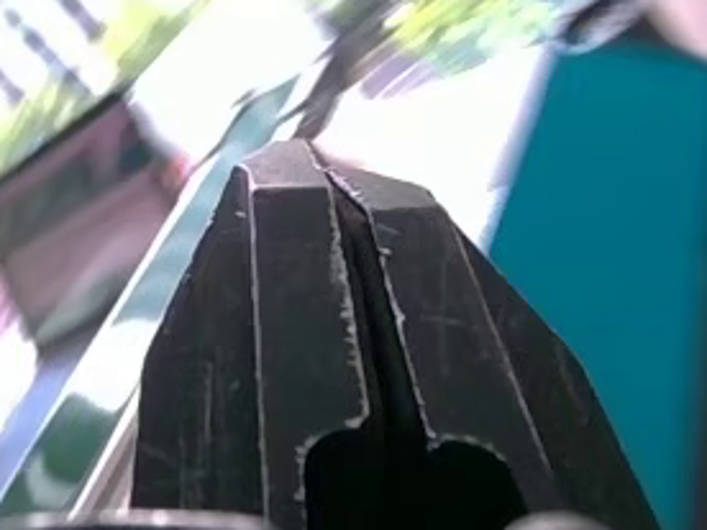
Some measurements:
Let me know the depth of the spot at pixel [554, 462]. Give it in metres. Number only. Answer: 0.063
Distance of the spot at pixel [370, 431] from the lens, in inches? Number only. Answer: 2.5
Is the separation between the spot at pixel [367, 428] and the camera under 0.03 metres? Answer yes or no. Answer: no
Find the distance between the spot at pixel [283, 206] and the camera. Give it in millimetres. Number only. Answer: 76
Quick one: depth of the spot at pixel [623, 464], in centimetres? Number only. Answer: 6.6
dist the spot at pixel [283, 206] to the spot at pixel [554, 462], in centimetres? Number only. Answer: 2.7
